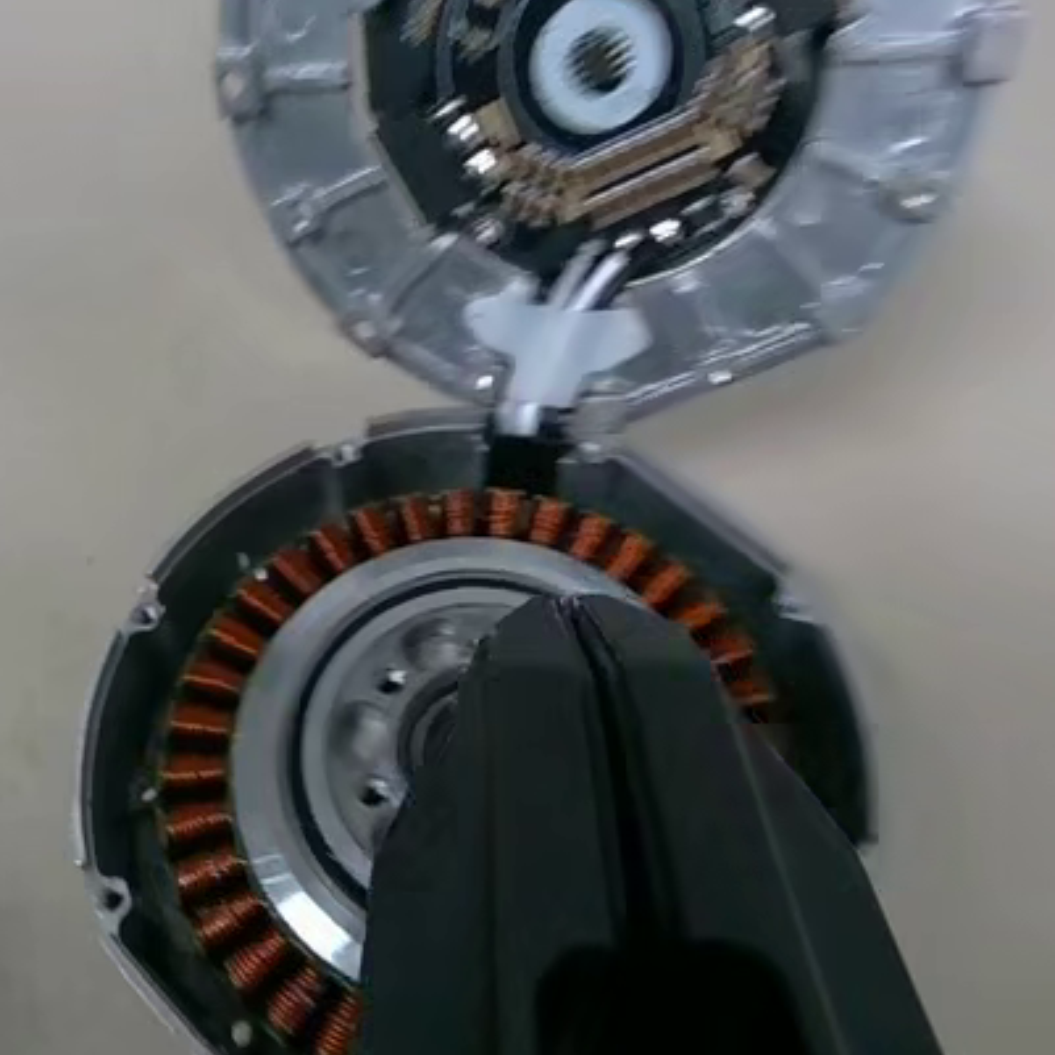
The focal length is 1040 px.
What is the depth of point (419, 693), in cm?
12.9
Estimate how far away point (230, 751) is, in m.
0.125
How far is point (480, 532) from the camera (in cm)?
14.1
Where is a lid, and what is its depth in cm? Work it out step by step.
Position in the image: (595, 146)
Endpoints: (243, 156), (964, 156)
Span in the image = 964 − 243 = 721 px
True span ≈ 8.9 cm
Depth = focal length × true span ÷ span in the image = 1040 × 8.9 ÷ 721 = 12.8 cm
